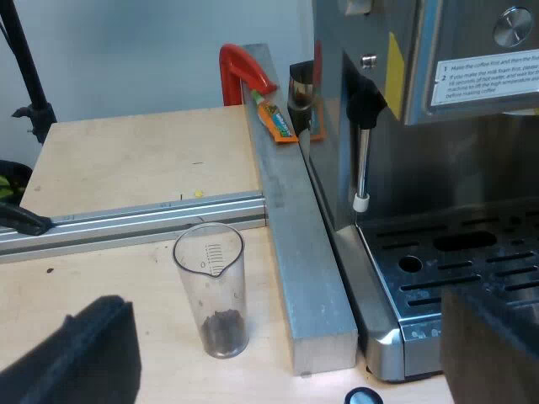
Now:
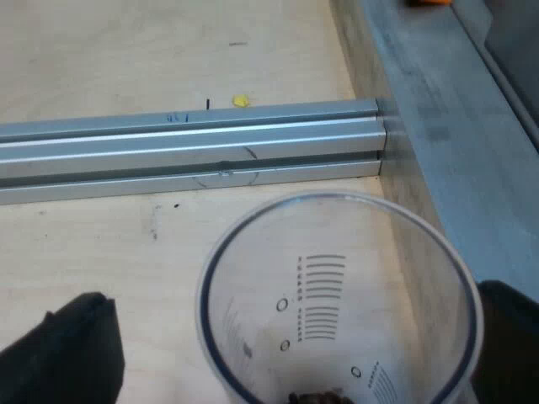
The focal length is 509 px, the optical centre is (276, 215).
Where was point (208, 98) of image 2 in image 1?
[181, 194]
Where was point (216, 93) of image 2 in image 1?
[185, 191]
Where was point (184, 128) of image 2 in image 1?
[168, 209]
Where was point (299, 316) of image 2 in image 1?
[210, 270]
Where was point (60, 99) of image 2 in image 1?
[102, 200]
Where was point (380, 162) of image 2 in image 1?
[265, 220]
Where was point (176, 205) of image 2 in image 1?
[166, 246]
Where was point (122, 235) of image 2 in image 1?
[140, 261]
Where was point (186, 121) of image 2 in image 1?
[169, 206]
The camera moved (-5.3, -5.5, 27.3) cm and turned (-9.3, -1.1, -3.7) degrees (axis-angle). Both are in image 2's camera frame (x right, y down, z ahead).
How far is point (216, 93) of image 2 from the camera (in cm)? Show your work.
Same point in image 1: (185, 191)
Lens distortion: small
With the camera's turn undone = (185, 191) rotated by (9.3, 1.1, 3.7) degrees = (198, 101)
Shift in x = 198 − 216 = -18 px
Pixels from centre = 198 − 276 = -78 px
Depth = (focal length × move right − pixels from centre × move ahead) ÷ shift = (509 × (-5.3) − (-78) × 27.3) ÷ (-18) = (-2697.7 − (-2129.4)) ÷ (-18) = -568.3 ÷ (-18) = 31.6 cm
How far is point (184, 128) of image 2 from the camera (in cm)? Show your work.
Same point in image 1: (168, 209)
Lens distortion: small
With the camera's turn undone = (168, 209) rotated by (9.3, 1.1, 3.7) degrees = (180, 119)
Shift in y = 119 − 128 = -9 px, too small to triangulate
Estimated depth ≈ 25.8 cm
